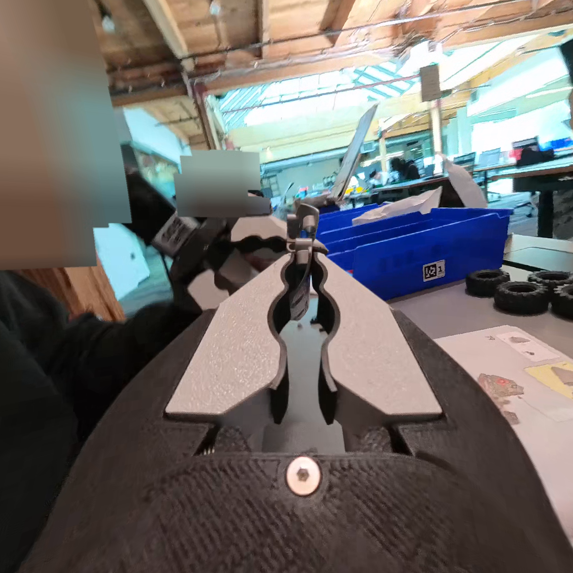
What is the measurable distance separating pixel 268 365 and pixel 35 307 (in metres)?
0.400

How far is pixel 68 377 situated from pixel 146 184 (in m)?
0.260

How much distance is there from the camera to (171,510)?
0.048 metres

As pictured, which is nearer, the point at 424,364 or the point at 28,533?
the point at 424,364

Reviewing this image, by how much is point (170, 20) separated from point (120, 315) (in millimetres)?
4132

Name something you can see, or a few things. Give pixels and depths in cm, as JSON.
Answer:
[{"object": "booklet", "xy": [533, 402], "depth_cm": 20.8}]

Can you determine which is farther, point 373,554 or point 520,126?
point 520,126

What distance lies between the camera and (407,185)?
3054mm

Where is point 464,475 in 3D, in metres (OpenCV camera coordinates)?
(0.034, 0.036, 0.052)

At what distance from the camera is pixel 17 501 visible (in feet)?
0.695

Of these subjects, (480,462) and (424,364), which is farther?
(424,364)

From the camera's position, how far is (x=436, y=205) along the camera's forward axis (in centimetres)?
64.8

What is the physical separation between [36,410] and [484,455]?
13.48 inches

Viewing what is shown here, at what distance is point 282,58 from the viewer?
433.4 centimetres

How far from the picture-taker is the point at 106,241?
4.321 metres

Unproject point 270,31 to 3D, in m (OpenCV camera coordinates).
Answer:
(-0.219, -3.770, 4.086)

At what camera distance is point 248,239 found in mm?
222

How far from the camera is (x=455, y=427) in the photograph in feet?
0.196
